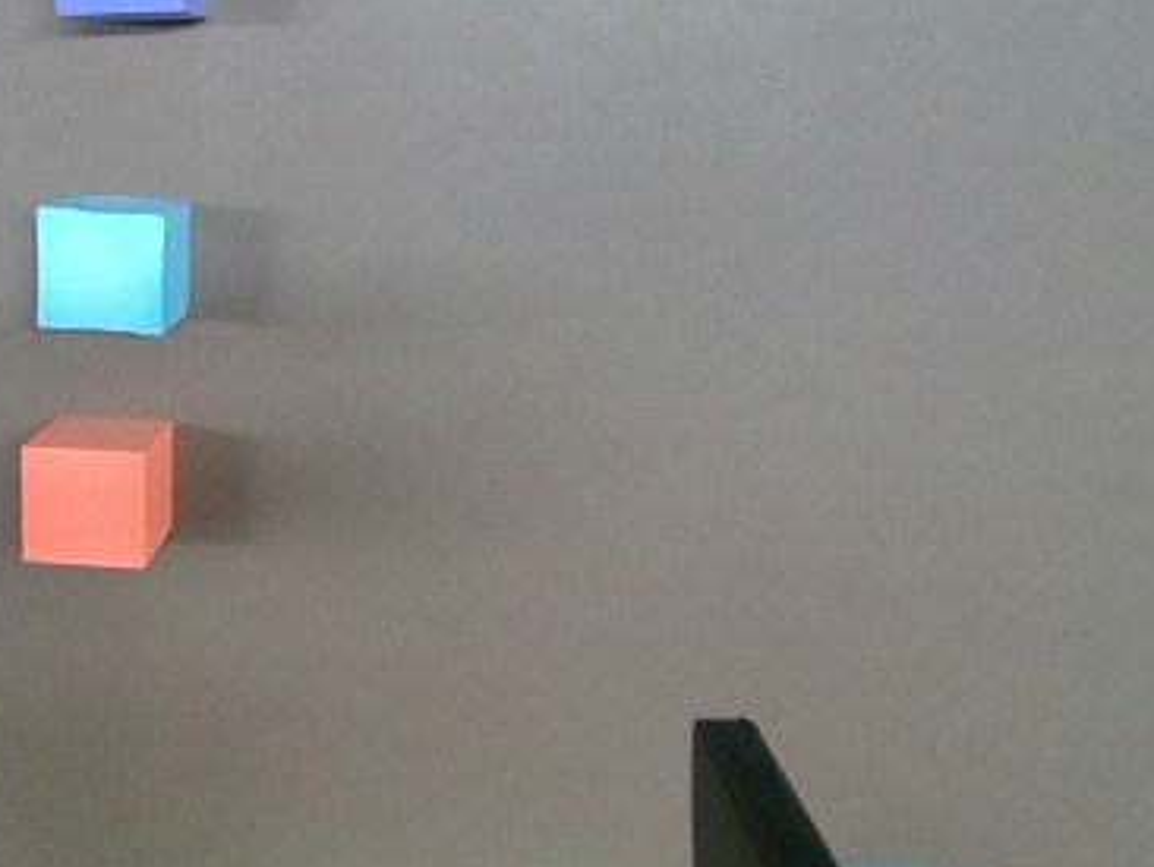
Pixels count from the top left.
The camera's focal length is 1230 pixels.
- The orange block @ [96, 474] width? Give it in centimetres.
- 7.3 cm.
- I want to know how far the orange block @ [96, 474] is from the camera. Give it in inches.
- 23.7 in.
